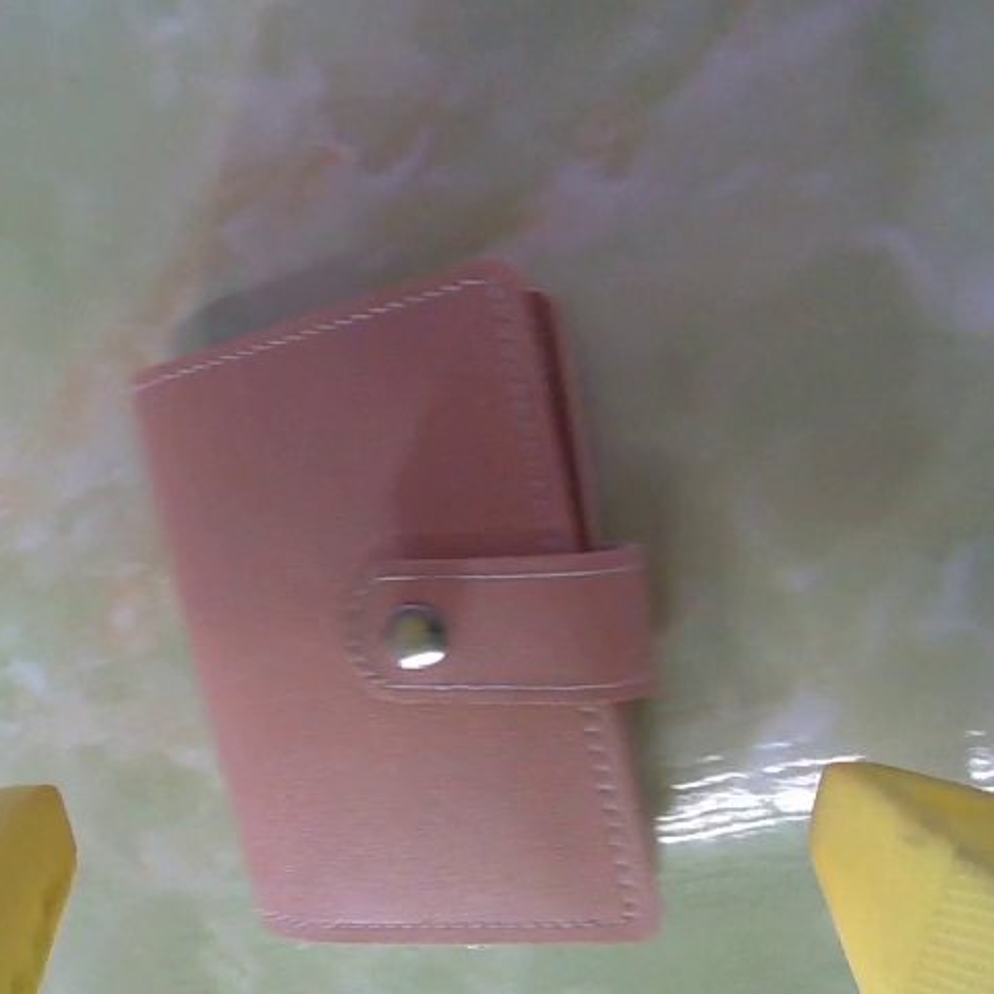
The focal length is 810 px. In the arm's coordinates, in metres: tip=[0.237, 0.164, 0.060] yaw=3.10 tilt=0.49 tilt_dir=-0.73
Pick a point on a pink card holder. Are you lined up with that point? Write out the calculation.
Pink card holder: at (421, 632)
Spot straight below the gripper: (513, 717)
Offset right in the picture ≈ -0.014 m
Offset up in the picture ≈ 0.013 m
Picture right, in the arm's axes = (cos(yaw), sin(yaw)) = (cos(3.10), sin(3.10)) = (-0.999, 0.042)
Picture up, in the arm's axes = (-sin(yaw), cos(yaw)) = (-0.042, -0.999)
Move = offset right × picture right + offset up × picture up = -0.014 × (-0.999, 0.042) + 0.013 × (-0.042, -0.999) = (0.013, -0.014) m
Goal = tip + move = (0.237, 0.164) + (0.013, -0.014) = (0.250, 0.150) m
Length of the move = √(0.013² + (-0.014)²) = 0.019 m
Lined up (within 0.02 m)? 0.019 < 0.02, so yes
